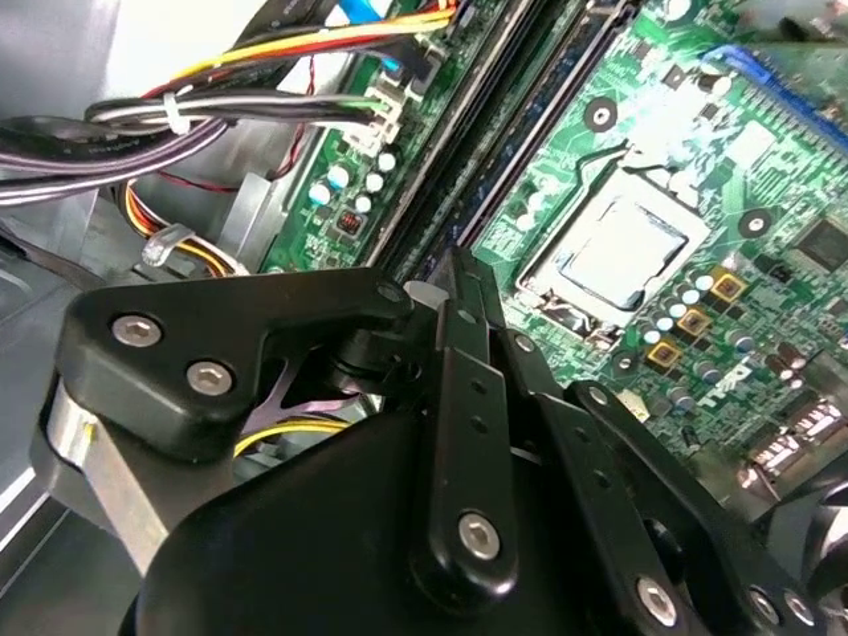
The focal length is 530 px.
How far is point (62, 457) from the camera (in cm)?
8.0
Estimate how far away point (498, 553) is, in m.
0.064
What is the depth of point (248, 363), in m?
0.080
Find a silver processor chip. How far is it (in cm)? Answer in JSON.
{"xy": [628, 237], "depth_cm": 19.9}
